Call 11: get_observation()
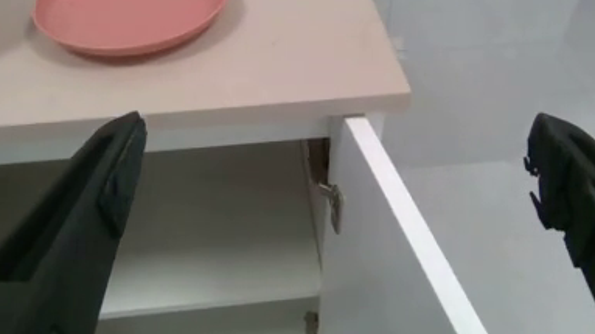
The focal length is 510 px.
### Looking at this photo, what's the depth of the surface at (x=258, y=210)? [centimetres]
73.7

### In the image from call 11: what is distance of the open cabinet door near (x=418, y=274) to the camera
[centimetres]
30.8

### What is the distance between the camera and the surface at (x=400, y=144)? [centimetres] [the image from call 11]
132.8

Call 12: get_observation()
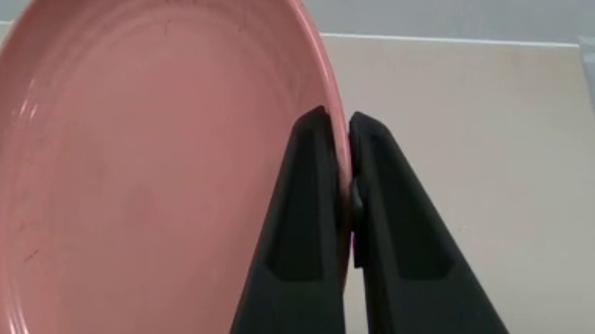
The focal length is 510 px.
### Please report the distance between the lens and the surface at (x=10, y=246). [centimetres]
18.5

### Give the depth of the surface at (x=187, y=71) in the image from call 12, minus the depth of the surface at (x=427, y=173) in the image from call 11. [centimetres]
-115.2

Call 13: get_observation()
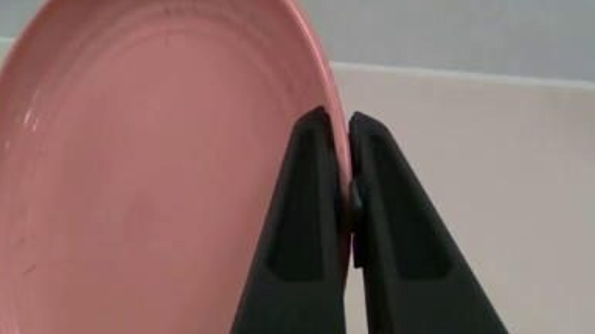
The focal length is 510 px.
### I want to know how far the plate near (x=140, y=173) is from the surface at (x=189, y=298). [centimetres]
4.4

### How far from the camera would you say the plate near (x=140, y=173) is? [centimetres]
16.7

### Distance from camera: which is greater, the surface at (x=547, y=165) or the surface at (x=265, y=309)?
surface at (x=547, y=165)

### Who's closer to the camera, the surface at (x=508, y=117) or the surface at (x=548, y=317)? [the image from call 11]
surface at (x=548, y=317)

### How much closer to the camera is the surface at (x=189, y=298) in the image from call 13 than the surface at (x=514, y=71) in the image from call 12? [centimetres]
40.2

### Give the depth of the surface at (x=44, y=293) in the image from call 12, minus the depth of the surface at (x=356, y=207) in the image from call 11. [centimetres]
-22.8

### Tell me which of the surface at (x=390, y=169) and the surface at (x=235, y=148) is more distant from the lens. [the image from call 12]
surface at (x=235, y=148)

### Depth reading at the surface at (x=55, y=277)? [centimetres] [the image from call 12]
18.0

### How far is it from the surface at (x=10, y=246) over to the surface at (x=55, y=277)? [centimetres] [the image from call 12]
2.2

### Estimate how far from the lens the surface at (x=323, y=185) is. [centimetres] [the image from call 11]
49.0

